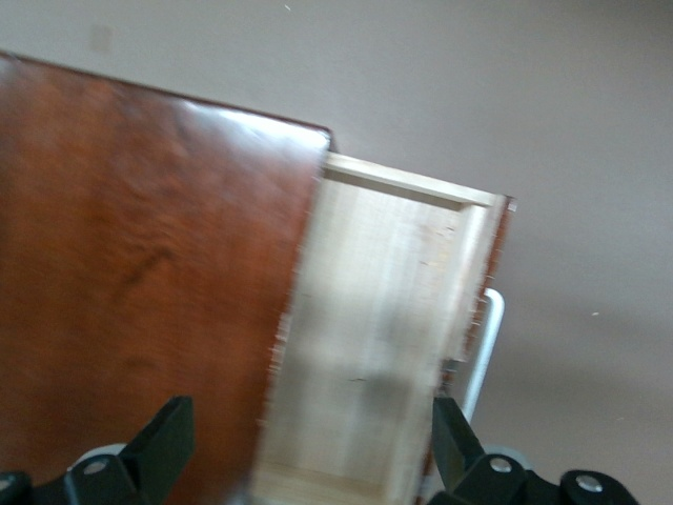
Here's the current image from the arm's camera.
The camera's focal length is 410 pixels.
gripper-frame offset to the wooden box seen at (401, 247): Right by 6.9 cm / up by 5.1 cm / forward by 23.2 cm
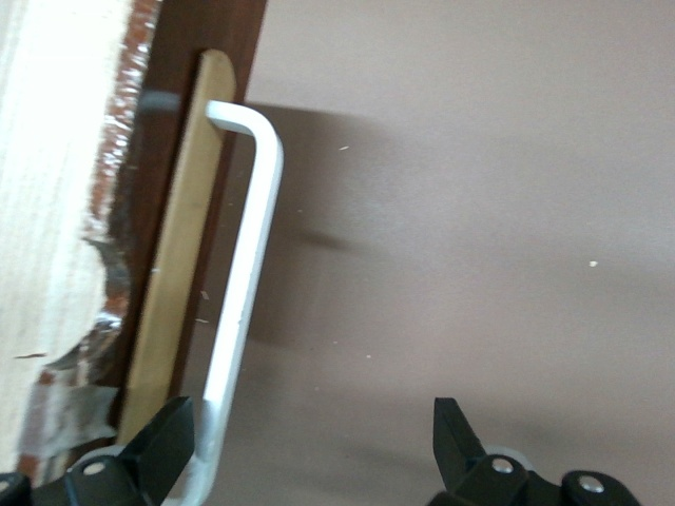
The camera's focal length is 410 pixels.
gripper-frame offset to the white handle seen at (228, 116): Left by 3.3 cm / up by 11.7 cm / forward by 0.2 cm
